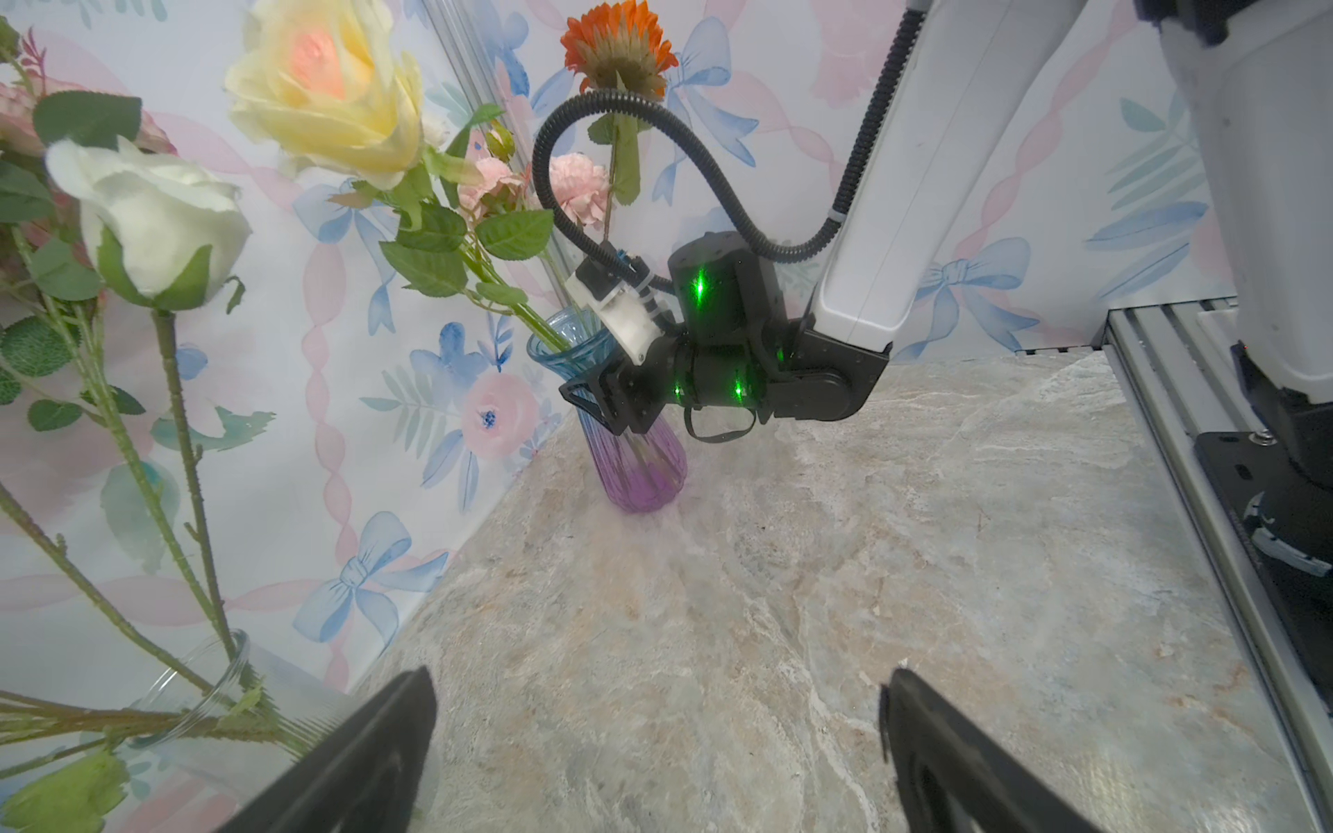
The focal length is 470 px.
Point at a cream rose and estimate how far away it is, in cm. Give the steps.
Location: (169, 209)
Edges: (112, 288), (162, 155)
Span in pixels = √((162 - 112)² + (288 - 155)²) = 142 px
Real span ≈ 5.4 cm
Depth = focal length · real span / span in pixels = 470 · 5.4 / 142 = 17.9 cm
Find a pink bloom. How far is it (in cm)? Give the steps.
Location: (502, 403)
Edges: (467, 446), (527, 386)
Span in pixels = √((527 - 467)² + (446 - 386)²) = 85 px
Real span ≈ 13.4 cm
Depth = focal length · real span / span in pixels = 470 · 13.4 / 85 = 74.1 cm
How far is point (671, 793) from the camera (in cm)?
33.5
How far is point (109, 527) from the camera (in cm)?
38.3
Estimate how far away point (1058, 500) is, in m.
0.397
